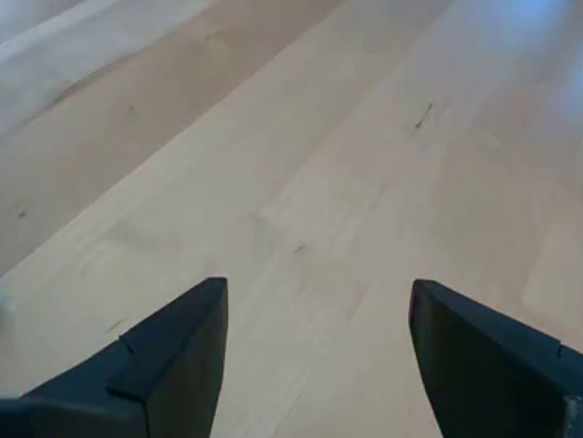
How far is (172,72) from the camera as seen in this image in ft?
0.751

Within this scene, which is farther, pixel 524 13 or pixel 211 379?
pixel 524 13

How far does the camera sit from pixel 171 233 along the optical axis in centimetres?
17.9

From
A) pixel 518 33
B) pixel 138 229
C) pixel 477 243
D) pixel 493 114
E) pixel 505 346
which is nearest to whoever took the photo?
pixel 505 346

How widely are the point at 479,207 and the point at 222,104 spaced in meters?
0.117

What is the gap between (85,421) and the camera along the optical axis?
44 mm

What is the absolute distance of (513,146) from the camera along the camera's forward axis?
0.241 m

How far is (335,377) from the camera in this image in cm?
15.9

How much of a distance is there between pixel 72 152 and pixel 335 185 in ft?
0.343

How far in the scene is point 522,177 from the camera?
229mm

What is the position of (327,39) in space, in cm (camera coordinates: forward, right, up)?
(26.6, 1.8, 9.4)

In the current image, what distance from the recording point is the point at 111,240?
0.566 feet

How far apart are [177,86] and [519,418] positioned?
0.196 m

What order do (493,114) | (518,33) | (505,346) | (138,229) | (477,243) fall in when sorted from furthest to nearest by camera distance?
(518,33)
(493,114)
(477,243)
(138,229)
(505,346)

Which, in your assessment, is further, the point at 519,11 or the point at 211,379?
the point at 519,11

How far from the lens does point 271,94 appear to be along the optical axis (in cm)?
23.2

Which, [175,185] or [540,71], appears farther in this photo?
[540,71]

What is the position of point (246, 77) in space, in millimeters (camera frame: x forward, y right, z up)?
(236, -22, 66)

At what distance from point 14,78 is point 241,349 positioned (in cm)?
15.3

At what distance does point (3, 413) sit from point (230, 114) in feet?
0.638

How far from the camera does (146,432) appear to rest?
59 mm

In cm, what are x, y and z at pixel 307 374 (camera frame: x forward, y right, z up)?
(15.8, 0.5, -4.8)

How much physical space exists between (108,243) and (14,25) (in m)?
0.132
